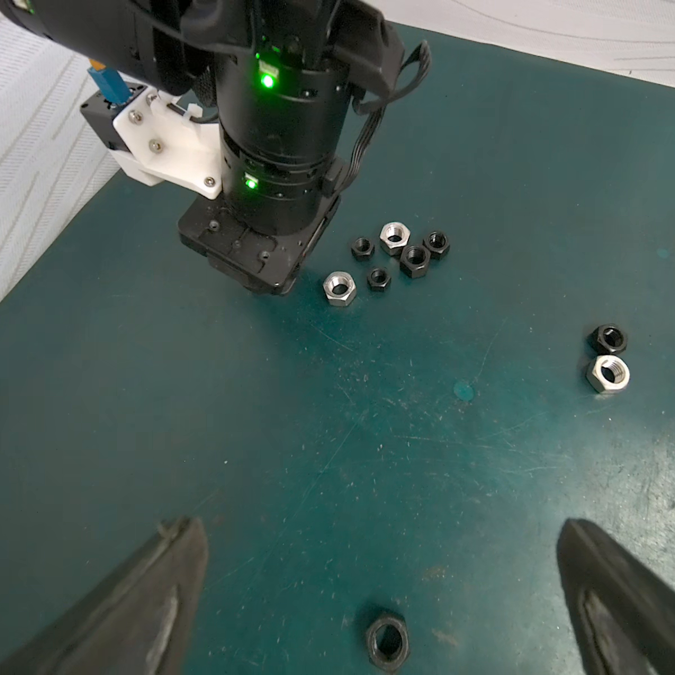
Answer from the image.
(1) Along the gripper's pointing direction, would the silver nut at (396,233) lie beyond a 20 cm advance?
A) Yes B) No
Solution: A
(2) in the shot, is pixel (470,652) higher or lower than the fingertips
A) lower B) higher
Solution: A
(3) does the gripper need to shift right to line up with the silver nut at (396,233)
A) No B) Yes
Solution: B
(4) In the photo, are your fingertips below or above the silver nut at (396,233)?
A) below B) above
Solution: A
